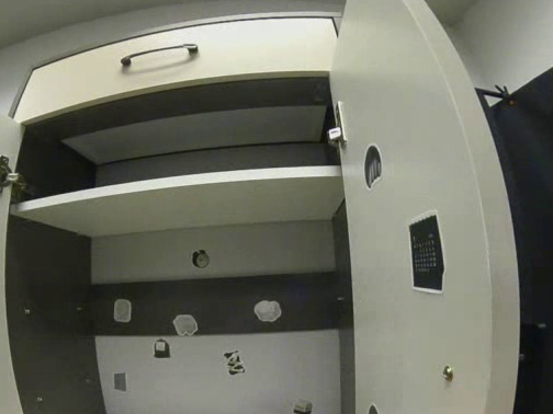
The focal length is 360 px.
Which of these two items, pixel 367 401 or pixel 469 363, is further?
pixel 367 401

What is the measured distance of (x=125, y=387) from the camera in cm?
58.1

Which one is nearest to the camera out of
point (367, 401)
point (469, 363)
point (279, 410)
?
point (469, 363)

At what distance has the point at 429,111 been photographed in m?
0.157

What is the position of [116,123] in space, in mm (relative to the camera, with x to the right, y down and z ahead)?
(-267, -177, 542)

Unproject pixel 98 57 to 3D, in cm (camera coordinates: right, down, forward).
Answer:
(-29.5, -31.5, 49.4)

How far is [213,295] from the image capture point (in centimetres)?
64.4

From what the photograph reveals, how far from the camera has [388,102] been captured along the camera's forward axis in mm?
219

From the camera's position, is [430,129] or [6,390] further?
[6,390]

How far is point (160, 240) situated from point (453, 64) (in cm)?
64.6

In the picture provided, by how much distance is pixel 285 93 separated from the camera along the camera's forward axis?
517 mm

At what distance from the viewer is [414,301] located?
0.601 ft

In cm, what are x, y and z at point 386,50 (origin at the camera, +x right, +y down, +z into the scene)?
(7.2, -12.5, 20.7)

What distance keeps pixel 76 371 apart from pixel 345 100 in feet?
2.211

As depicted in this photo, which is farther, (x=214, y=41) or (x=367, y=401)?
(x=214, y=41)

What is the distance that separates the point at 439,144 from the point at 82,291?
68.7 cm

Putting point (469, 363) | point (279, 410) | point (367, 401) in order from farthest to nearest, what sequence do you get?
point (279, 410) > point (367, 401) > point (469, 363)

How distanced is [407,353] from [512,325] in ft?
0.329

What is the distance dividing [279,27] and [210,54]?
121mm

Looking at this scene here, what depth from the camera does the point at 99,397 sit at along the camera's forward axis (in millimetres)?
555

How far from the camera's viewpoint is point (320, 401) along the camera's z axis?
573 mm

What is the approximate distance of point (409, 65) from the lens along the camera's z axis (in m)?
0.174

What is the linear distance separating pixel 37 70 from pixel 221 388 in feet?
2.641
